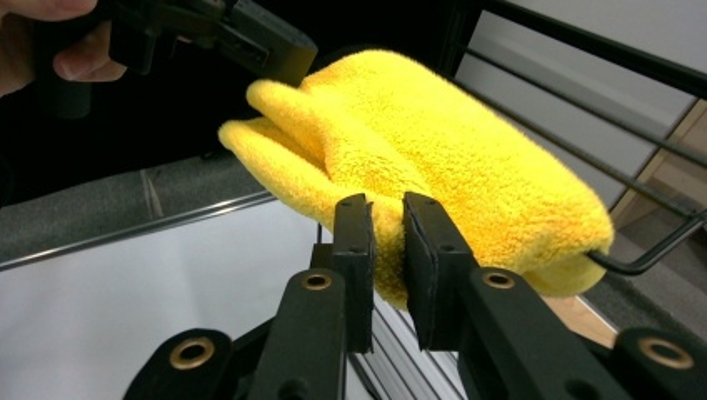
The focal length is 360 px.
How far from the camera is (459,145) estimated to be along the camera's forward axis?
0.12 metres

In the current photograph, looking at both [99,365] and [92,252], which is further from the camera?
[92,252]

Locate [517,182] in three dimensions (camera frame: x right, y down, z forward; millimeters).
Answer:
(45, -5, 98)

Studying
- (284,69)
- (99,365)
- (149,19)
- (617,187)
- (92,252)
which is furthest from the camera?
(617,187)

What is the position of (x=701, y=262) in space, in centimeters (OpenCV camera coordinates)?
(128.3, 23.2, 132.7)

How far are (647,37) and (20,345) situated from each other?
1.48 metres

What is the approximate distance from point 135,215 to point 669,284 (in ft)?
6.15

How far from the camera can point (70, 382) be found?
0.32m

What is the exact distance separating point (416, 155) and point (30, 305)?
43.6 centimetres

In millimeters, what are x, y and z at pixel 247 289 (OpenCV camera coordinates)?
(-116, 99, 401)

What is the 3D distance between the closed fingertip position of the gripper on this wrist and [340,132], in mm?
37

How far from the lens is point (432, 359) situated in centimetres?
35.9

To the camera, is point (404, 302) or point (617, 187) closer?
point (404, 302)

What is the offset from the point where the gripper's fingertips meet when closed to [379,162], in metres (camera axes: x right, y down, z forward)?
(-0.001, -0.018, 0.002)

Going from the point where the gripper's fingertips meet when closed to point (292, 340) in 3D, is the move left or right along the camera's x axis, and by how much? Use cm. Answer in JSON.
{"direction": "left", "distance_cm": 1.8}

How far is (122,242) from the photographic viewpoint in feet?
1.41

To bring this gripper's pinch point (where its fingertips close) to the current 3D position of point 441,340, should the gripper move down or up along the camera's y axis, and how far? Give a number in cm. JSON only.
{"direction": "down", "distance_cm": 2.4}

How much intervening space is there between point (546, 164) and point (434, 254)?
5.0cm

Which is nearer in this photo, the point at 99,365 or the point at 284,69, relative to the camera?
the point at 284,69

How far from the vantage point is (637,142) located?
3.738 ft

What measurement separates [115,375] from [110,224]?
3.643ft

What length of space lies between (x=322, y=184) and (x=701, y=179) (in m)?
1.40

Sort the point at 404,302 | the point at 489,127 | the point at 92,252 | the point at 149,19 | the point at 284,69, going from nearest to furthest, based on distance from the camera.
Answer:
the point at 404,302, the point at 489,127, the point at 149,19, the point at 284,69, the point at 92,252

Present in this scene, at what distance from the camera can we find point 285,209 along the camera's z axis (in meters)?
0.50

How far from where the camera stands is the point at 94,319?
358mm

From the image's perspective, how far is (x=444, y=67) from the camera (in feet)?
4.49

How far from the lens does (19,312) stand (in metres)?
0.36
